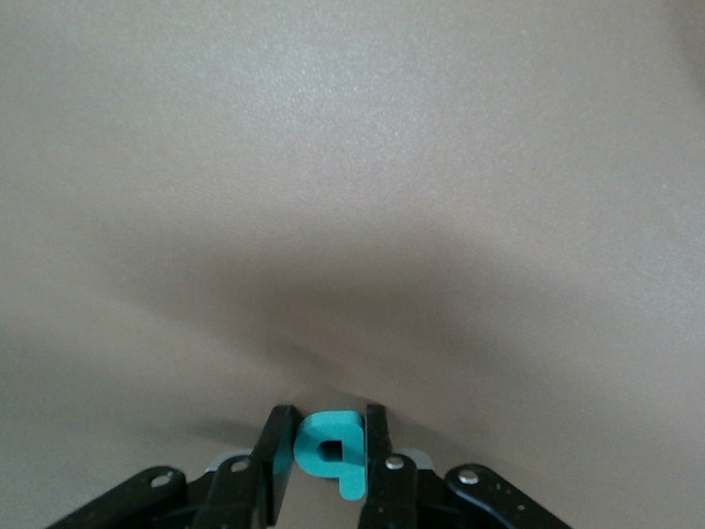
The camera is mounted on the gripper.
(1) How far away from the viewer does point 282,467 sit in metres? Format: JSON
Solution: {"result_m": 0.140}
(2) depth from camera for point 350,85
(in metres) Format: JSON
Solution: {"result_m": 0.136}
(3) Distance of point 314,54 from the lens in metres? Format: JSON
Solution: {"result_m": 0.134}
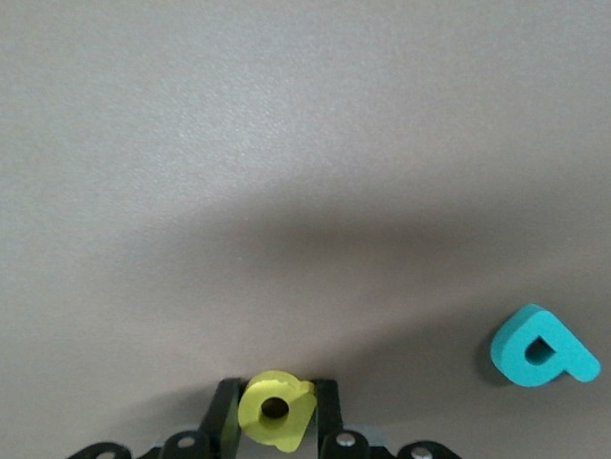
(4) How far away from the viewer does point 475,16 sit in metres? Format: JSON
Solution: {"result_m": 0.143}
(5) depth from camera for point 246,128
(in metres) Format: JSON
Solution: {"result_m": 0.148}
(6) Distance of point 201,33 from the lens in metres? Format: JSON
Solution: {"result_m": 0.145}
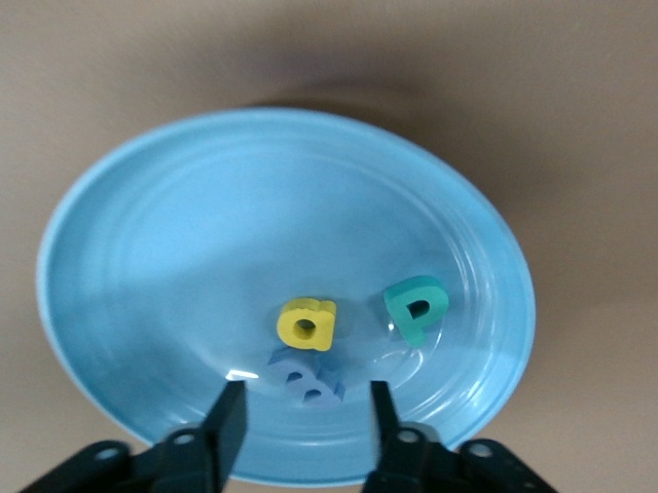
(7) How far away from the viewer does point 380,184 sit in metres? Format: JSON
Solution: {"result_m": 0.142}
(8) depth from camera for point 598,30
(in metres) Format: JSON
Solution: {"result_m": 0.126}
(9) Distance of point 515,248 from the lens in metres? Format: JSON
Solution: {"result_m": 0.137}
